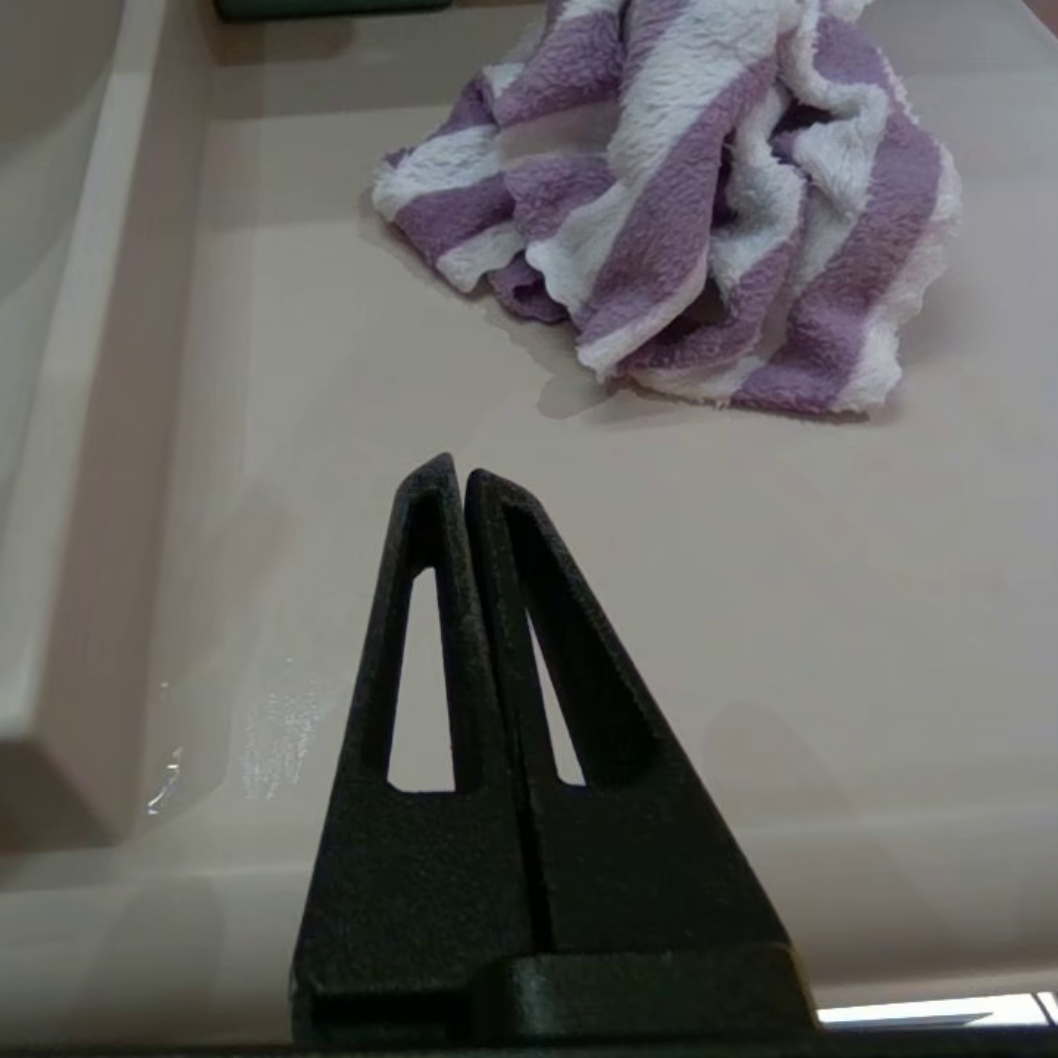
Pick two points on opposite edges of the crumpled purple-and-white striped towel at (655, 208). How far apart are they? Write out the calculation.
Physical span ~ 17.2 cm
Opposite edges: (375, 208), (958, 208)
Apparent span = 958 - 375 = 583 px
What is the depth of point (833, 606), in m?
0.235
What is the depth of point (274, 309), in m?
0.313
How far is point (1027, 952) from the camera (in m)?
0.191
